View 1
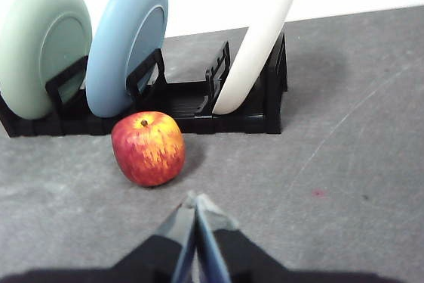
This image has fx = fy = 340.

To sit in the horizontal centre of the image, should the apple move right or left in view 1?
right
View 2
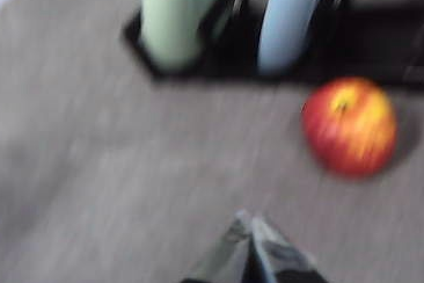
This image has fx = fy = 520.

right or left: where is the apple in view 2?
right
